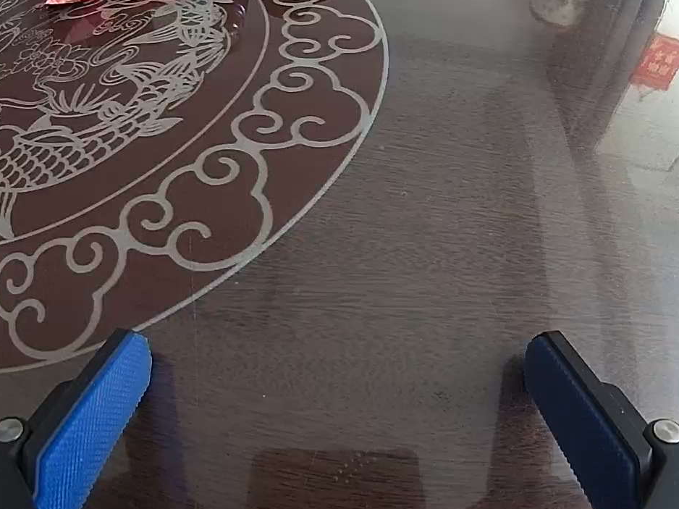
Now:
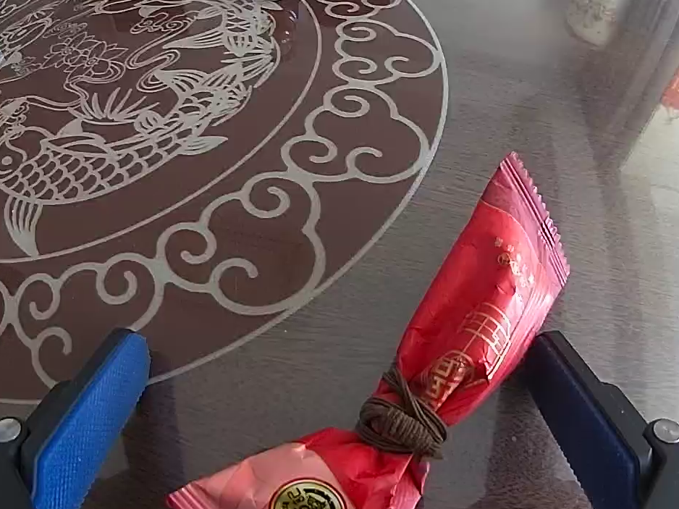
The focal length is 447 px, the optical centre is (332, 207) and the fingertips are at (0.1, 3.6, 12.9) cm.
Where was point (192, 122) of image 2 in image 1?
[150, 108]
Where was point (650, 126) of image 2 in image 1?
[621, 105]
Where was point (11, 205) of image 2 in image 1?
out of view
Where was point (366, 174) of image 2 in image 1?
[310, 139]
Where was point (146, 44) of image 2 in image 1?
[108, 43]
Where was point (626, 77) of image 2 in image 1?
[595, 58]
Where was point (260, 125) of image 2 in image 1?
[212, 105]
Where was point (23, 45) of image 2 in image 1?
out of view
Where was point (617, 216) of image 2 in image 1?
[593, 195]
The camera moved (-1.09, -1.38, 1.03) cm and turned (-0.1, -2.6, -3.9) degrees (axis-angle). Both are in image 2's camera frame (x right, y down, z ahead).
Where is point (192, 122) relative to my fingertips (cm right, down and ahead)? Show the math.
In image 1: (150, 108)
Lens distortion: too large to triangulate
Depth by eye ≈ 16.9 cm
Right of the camera ≈ -5.5 cm
Down from the camera ≈ -3.3 cm
Offset = (right, down, depth) - fingertips = (-5.5, -3.3, 16.9) - (0.1, 3.6, 12.9) = (-5.6, -6.9, 4.0) cm
Between the fingers? no
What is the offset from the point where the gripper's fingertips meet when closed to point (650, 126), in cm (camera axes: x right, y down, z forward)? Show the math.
In image 1: (621, 105)
Lens distortion: too large to triangulate
Depth by eye ≈ 17.2 cm
Right of the camera ≈ 15.2 cm
Down from the camera ≈ -3.9 cm
Offset = (right, down, depth) - fingertips = (15.2, -3.9, 17.2) - (0.1, 3.6, 12.9) = (15.1, -7.5, 4.3) cm
Between the fingers? no
